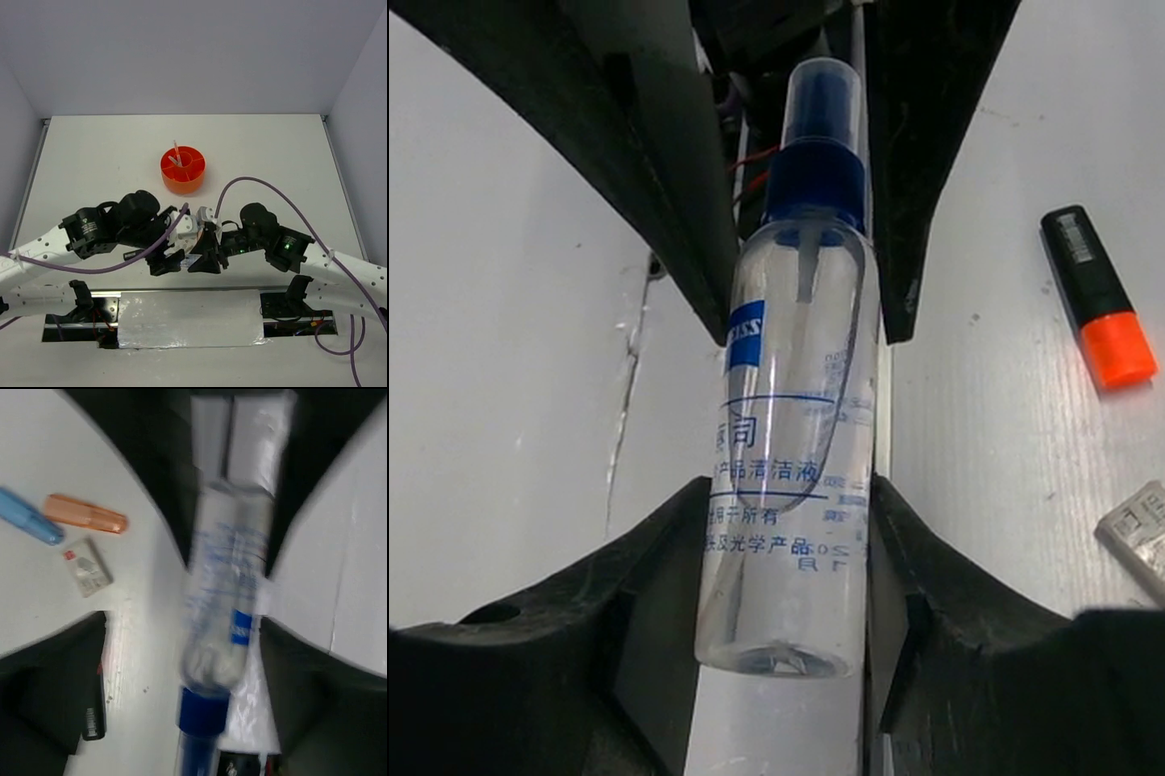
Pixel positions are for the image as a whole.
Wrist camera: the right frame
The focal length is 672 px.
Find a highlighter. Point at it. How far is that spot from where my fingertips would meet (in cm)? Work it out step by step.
Where the fingertips would meet: pixel (786, 490), depth ~ 14.9 cm
Highlighter: pixel (1097, 314), depth ~ 32.6 cm
Ahead = object depth - fingertip depth = 32.6 - 14.9 = 17.7 cm
Right of the fingertips ~ 14.5 cm
Down from the fingertips ~ -6.3 cm
Straight-line distance = sqrt(ahead**2 + right**2 + down**2) = sqrt(17.7**2 + 14.5**2 + (-6.3)**2) = 23.7 cm
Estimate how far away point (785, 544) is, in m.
0.12
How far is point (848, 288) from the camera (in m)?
0.13
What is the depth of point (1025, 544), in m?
0.31
